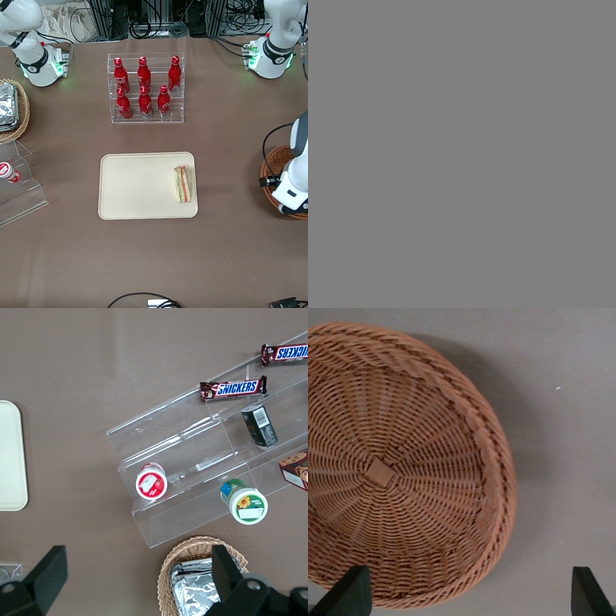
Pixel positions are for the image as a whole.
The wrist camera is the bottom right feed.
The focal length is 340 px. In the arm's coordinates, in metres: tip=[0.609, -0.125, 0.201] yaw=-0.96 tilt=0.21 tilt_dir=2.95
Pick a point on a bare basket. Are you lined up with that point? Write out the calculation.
Bare basket: pixel (370, 479)
Going straight down, the gripper lands at: (509, 471)
Error right in the image ~ -0.156 m
Error up in the image ~ -0.030 m
Image right, in the arm's axes = (cos(yaw), sin(yaw)) = (cos(-0.96), sin(-0.96)) = (0.574, -0.819)
Image up, in the arm's axes = (-sin(yaw), cos(yaw)) = (0.819, 0.574)
Move = error right * image right + error up * image up = -0.156 * (0.574, -0.819) + (-0.030) * (0.819, 0.574) = (-0.114, 0.111) m
Goal = tip + move = (0.609, -0.125) + (-0.114, 0.111) = (0.495, -0.014) m
Length of the move = sqrt((-0.114)**2 + 0.111**2) = 0.159 m
Lined up (within 0.02 m)? 0.159 >= 0.02, so no
